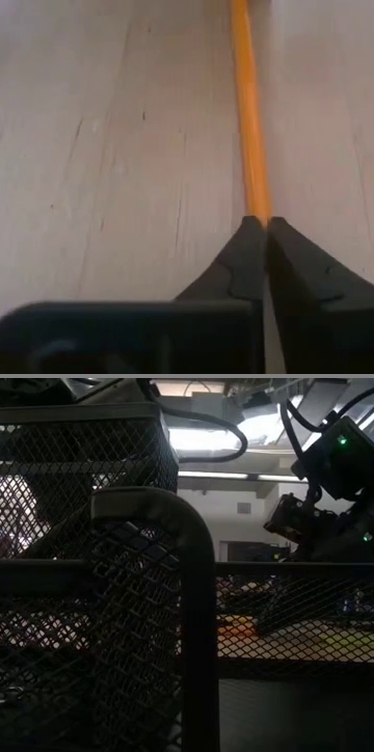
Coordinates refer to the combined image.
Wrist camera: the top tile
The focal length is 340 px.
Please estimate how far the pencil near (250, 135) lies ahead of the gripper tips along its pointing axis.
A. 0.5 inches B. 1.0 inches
B
